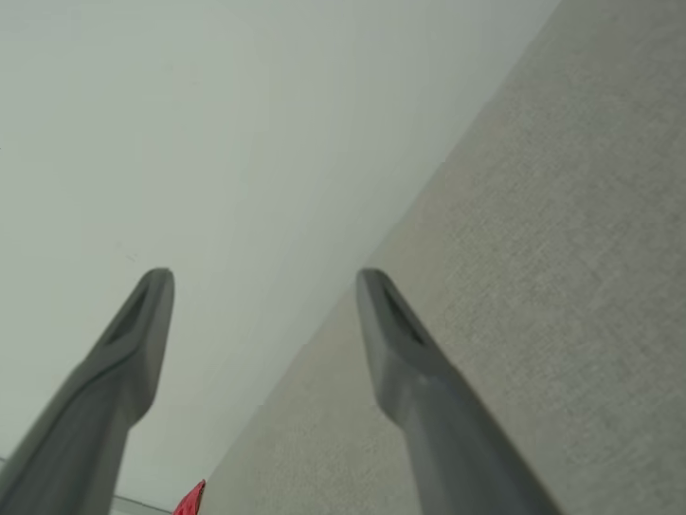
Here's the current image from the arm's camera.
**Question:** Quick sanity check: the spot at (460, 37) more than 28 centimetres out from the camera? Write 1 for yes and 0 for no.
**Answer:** 1

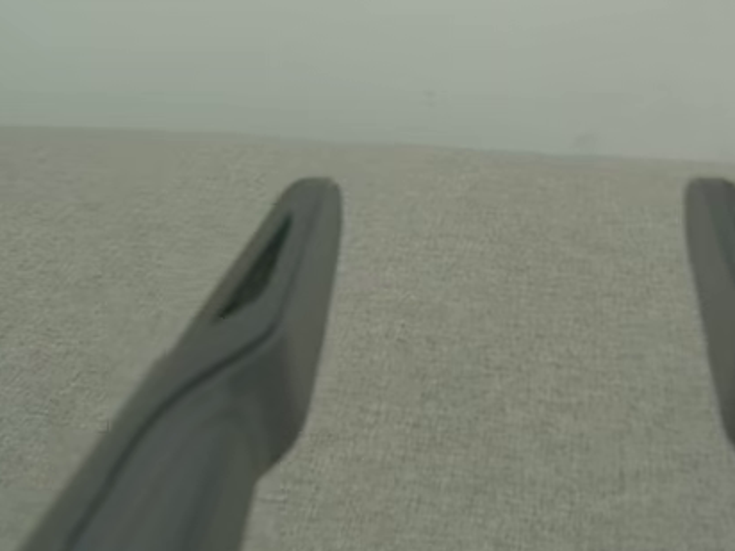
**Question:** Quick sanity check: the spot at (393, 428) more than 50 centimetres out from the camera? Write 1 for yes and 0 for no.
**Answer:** 0

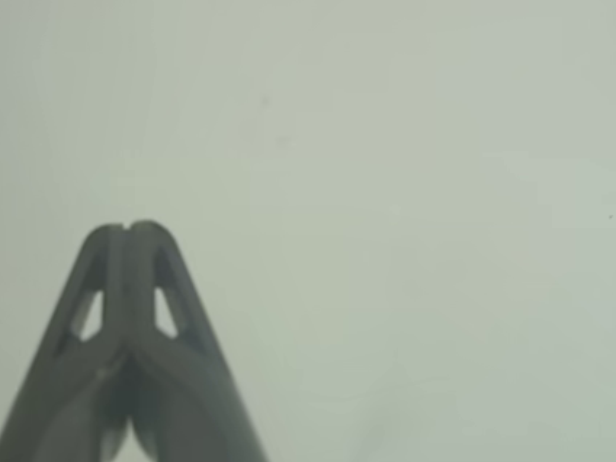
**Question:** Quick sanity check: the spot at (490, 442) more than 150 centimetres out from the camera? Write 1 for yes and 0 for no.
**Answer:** 0

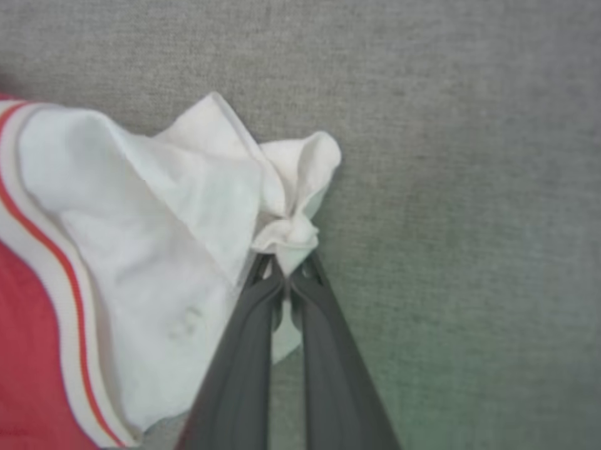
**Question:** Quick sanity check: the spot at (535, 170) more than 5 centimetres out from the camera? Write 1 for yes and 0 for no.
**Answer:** 1

